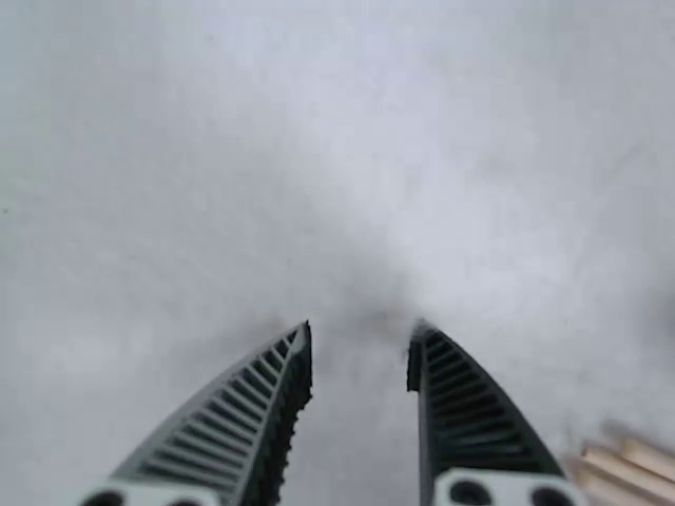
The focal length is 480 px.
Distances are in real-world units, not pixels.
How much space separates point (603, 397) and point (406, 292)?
0.181ft

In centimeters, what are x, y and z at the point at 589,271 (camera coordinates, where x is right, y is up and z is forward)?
(5.9, -0.6, 10.9)

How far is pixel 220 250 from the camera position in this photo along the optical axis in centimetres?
10.7

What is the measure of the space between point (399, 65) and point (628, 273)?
0.069 metres

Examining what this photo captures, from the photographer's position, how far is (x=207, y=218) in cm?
10.6

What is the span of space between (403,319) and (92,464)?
0.278ft

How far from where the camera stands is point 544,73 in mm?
100

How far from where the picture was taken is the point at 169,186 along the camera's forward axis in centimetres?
10.4

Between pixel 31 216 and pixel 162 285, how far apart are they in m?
0.032

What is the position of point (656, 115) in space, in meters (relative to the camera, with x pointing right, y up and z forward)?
(0.070, 0.028, 0.101)

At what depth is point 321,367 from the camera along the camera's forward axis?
11.4 centimetres

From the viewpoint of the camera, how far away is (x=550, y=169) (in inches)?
4.09

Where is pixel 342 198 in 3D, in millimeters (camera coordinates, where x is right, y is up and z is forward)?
(4, 11, 105)

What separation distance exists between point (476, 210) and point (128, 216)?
0.077 meters

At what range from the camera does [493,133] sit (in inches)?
4.02

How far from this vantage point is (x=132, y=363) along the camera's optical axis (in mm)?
113

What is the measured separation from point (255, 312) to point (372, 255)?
0.098ft

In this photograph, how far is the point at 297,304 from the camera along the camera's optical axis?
0.110m
